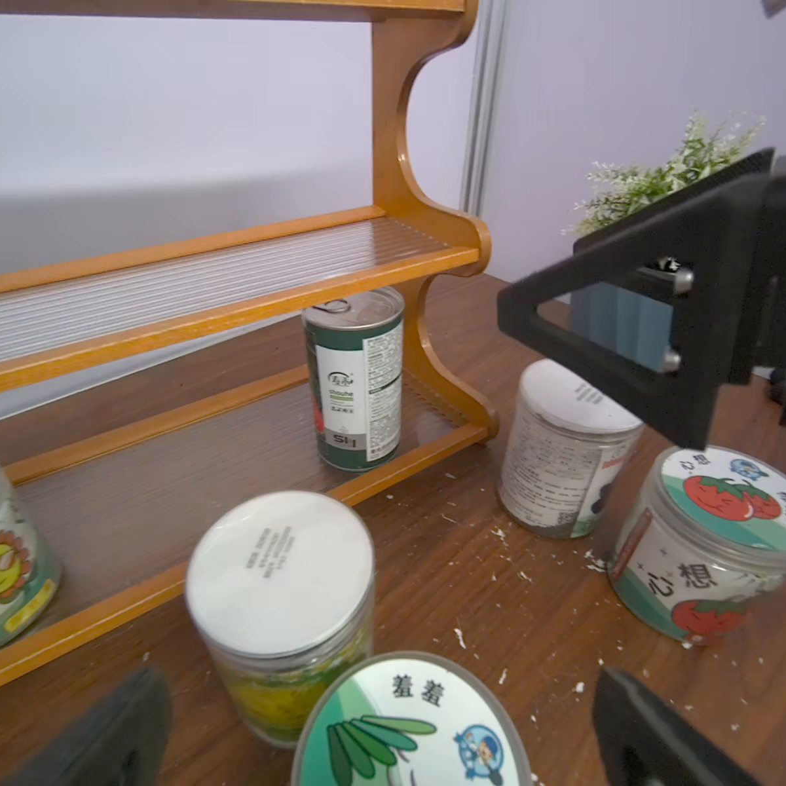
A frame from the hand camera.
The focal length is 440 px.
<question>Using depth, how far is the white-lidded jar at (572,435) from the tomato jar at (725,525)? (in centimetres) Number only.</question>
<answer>8.7</answer>
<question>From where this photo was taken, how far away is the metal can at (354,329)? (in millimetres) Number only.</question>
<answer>288</answer>
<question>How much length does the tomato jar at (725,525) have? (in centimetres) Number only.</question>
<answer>11.2</answer>
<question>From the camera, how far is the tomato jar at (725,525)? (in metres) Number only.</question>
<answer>0.234</answer>
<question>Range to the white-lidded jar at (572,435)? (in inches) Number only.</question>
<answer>10.9</answer>
